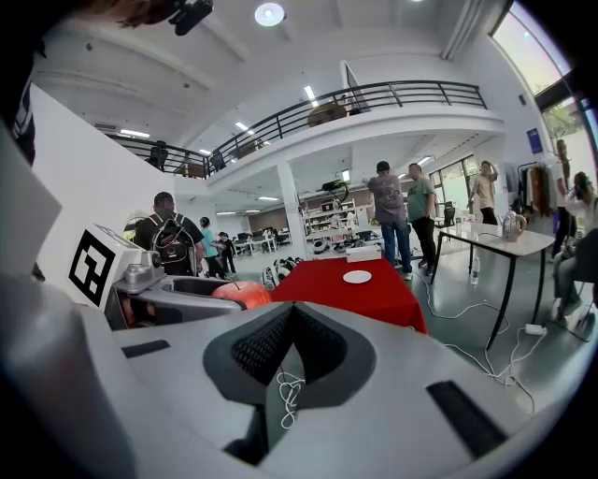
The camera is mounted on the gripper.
What's the camera's distance to point (x=220, y=289) (cm)? Answer in a sentence. Its depth is about 15 centimetres.
Between point (x=256, y=168) and point (x=341, y=165), what's closest to the camera? Answer in a sentence. The closer one is point (x=256, y=168).
How far away from the viewer does point (x=312, y=182) sit (cm)? Tell me briefly. Approximately 499 centimetres.
What is the distance between the camera and point (x=215, y=160) (cm)? Tell me briefly. Estimated at 363 centimetres.
